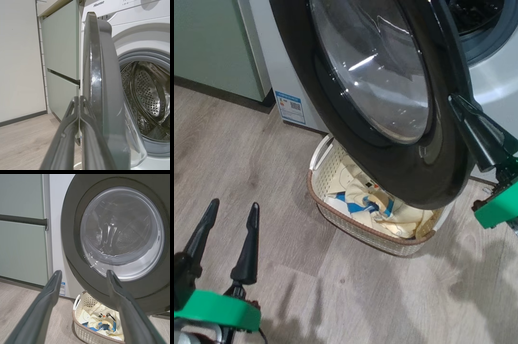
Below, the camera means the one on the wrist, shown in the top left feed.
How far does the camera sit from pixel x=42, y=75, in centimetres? Around 112.3 centimetres.
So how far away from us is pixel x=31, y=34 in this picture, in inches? Around 38.4 inches.
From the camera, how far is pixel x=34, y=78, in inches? Around 42.6 inches.
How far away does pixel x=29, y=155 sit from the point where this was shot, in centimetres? Around 73.8 centimetres.
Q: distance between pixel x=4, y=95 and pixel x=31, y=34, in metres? Around 0.589 metres.
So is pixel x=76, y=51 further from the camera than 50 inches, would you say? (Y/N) N.
